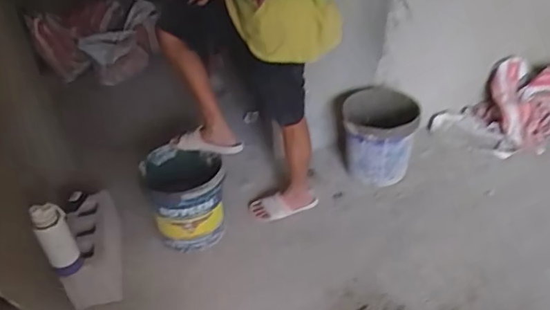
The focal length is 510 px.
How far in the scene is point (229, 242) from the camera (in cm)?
181.8

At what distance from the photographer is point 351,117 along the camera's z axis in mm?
2003

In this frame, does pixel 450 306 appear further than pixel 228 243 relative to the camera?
No

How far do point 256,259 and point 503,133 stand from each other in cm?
118.5

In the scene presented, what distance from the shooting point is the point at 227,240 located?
1828 millimetres

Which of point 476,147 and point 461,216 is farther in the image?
point 476,147

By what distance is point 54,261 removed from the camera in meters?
1.522

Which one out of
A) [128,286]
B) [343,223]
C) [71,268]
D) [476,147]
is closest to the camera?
[71,268]

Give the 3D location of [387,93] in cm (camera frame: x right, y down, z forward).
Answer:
(43.1, -23.7, 197.1)

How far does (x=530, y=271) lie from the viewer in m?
1.638

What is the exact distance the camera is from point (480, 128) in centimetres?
222.6

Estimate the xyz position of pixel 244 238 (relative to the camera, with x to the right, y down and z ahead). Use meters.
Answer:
(-0.109, 0.294, 1.814)

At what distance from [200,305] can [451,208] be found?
965 mm

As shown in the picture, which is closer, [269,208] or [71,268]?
[71,268]

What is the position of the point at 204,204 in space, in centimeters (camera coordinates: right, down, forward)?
(-24.1, 16.8, 175.0)

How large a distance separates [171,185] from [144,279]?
1.099ft

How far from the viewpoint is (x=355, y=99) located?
79.25 inches

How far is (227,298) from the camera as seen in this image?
1.666 meters

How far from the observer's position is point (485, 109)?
2251mm

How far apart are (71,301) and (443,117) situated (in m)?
1.652

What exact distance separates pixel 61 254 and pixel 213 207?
509 mm

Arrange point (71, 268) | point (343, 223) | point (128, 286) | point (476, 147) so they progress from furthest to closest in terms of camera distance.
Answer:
point (476, 147) → point (343, 223) → point (128, 286) → point (71, 268)

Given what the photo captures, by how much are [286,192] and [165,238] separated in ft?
1.663
